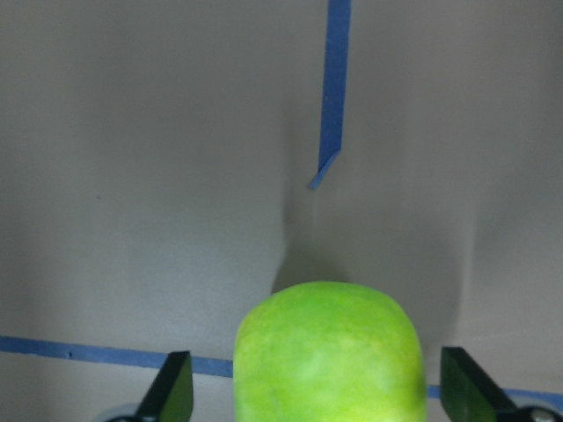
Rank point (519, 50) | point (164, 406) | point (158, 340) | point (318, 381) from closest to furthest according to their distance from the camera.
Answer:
point (164, 406), point (318, 381), point (519, 50), point (158, 340)

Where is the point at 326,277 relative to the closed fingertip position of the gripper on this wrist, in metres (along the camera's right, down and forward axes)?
(0.009, -0.025, 0.040)

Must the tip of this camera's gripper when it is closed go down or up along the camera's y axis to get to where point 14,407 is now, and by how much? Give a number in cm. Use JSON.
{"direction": "down", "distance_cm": 6.0}

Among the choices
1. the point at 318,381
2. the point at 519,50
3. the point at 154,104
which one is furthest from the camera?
the point at 154,104

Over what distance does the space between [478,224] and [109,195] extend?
0.178 metres

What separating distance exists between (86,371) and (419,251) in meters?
0.192

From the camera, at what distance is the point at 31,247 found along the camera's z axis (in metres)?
0.220

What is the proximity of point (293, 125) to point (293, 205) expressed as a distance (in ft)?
0.123

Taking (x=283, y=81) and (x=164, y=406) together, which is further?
(x=283, y=81)

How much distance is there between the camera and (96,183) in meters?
0.207

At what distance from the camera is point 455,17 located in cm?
17.1

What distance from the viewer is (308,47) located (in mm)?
181

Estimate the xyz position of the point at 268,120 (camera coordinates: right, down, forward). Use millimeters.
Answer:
(-7, -42, 189)

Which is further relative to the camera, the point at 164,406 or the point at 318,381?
the point at 318,381

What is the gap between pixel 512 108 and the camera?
174 millimetres

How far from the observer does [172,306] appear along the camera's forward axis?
0.214m

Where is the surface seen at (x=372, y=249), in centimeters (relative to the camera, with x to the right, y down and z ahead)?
(4.2, 1.8, 19.4)

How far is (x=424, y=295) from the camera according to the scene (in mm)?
195

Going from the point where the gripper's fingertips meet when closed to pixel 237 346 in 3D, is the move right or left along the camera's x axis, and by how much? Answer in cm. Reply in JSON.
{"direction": "left", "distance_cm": 3.0}

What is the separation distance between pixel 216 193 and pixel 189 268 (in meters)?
0.042

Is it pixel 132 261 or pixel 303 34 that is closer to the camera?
pixel 303 34

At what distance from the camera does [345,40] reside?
7.02 inches

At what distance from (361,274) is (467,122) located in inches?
3.29

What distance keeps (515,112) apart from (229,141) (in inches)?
4.99

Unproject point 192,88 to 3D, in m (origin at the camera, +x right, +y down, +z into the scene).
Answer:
(-0.043, -0.057, 0.191)

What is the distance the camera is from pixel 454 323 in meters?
0.196

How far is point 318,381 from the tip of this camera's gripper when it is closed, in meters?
0.023
